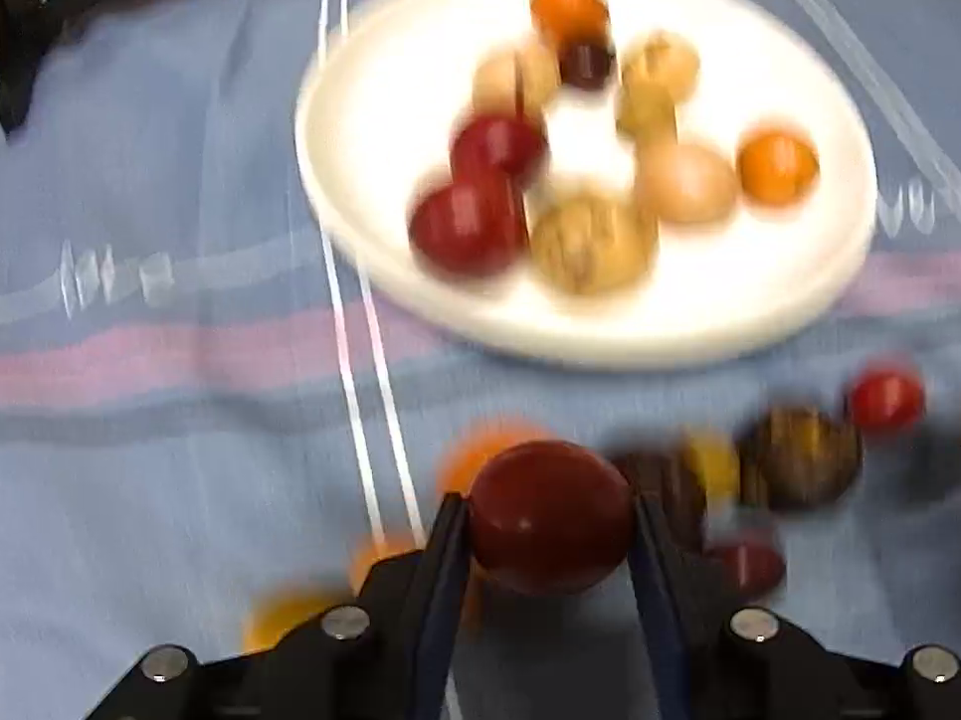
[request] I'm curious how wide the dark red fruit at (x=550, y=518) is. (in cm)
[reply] approximately 3 cm
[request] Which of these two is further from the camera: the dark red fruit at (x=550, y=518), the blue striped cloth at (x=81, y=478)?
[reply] the blue striped cloth
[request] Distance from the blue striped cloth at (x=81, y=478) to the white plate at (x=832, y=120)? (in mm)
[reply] approximately 366 mm
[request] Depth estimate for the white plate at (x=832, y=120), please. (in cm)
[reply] approximately 26 cm
